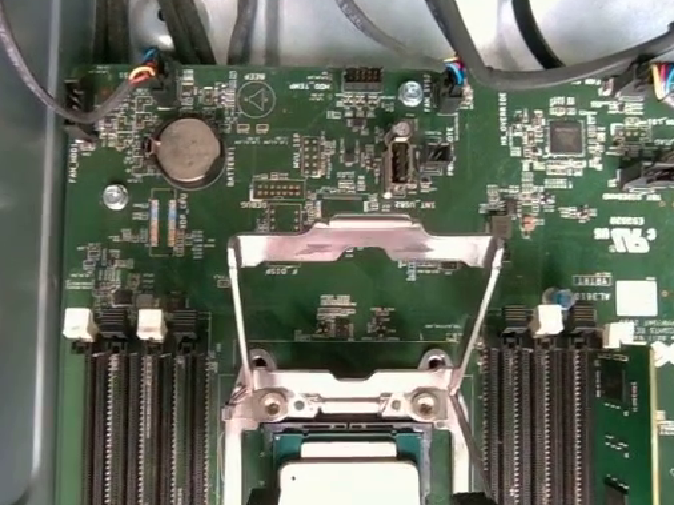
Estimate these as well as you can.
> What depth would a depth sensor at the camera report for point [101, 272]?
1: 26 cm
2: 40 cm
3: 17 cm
3
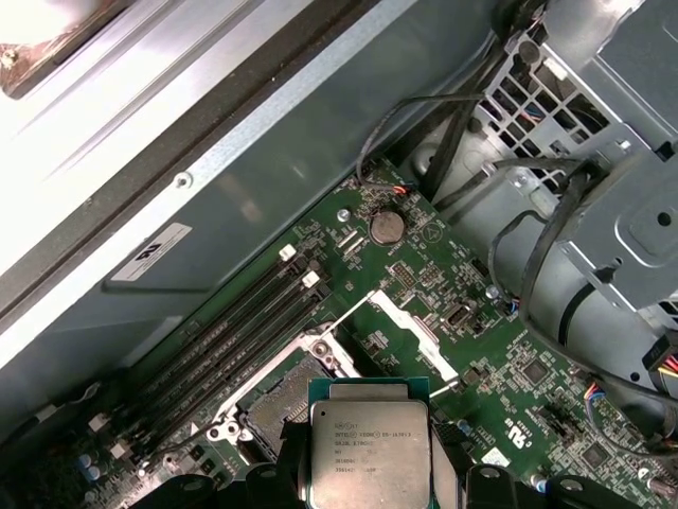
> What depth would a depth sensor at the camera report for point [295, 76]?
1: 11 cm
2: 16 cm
1
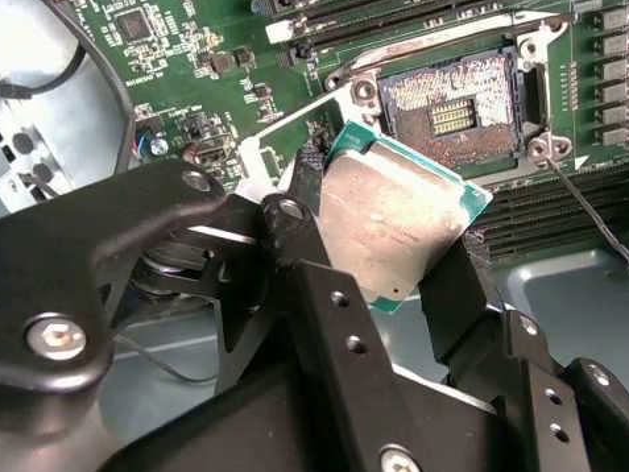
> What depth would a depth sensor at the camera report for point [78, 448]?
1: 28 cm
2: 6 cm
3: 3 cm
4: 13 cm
2
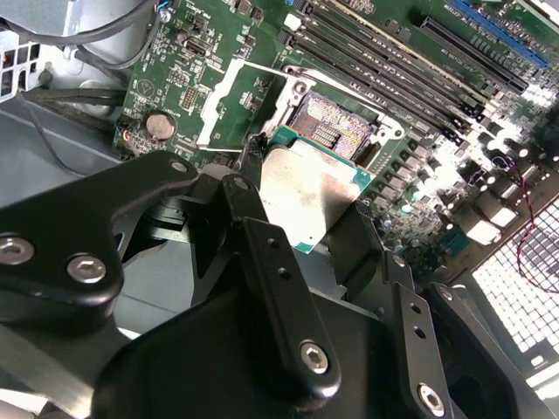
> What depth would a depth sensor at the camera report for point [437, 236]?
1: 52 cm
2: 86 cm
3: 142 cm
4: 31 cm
4
